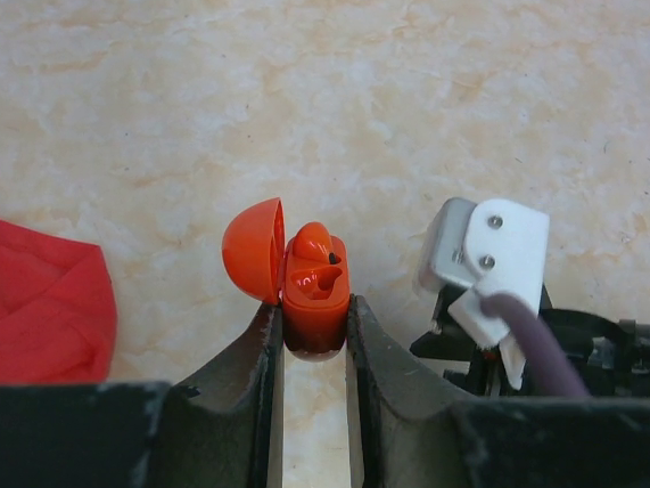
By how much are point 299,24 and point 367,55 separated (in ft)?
0.241

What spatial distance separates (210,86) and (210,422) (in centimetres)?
39.4

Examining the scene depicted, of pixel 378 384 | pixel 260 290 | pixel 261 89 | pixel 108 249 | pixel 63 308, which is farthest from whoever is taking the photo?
pixel 261 89

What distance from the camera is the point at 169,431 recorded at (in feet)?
0.133

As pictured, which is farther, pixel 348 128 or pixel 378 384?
pixel 348 128

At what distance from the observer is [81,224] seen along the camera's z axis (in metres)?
0.330

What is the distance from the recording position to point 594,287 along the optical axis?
0.382 m

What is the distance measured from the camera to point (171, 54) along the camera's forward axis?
1.322ft

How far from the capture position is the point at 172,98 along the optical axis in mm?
385

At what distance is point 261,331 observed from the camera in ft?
0.382

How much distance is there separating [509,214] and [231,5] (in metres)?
0.378

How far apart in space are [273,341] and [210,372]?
0.086 feet

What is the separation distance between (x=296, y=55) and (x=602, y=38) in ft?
1.172

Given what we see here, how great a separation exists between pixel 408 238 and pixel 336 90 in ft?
0.517

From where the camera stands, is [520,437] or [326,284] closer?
[520,437]

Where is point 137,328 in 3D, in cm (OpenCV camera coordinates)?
(-13.2, 6.0, 30.8)

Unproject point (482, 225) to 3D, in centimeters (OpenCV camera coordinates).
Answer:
(6.3, -0.7, 17.8)

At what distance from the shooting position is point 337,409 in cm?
31.0

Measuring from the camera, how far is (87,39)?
39.5cm

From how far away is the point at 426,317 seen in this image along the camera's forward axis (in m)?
0.347

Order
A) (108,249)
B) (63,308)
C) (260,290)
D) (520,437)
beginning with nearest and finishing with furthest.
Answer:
(520,437) → (260,290) → (63,308) → (108,249)

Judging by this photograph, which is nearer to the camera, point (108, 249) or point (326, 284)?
point (326, 284)

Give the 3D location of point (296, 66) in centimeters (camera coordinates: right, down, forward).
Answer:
(-2.7, -16.7, 42.1)
